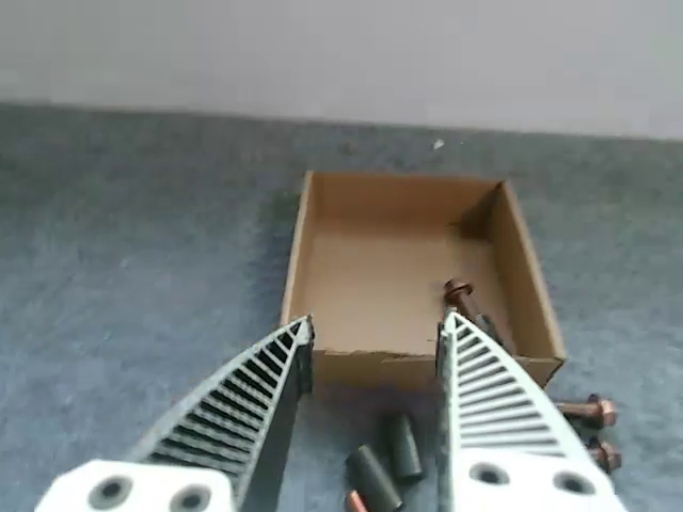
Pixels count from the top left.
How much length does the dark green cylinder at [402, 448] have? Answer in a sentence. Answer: Judging from the image, the dark green cylinder at [402, 448] is about 3.8 centimetres long.
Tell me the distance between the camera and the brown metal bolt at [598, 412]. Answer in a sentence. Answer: The camera is separated from the brown metal bolt at [598, 412] by 27.0 centimetres.
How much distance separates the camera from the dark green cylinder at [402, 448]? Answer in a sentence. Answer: The camera sees the dark green cylinder at [402, 448] at a depth of 25.9 centimetres.
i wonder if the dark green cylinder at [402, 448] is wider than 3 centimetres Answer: No.
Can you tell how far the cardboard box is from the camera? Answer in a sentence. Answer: The distance from the camera to the cardboard box is 36.6 centimetres.
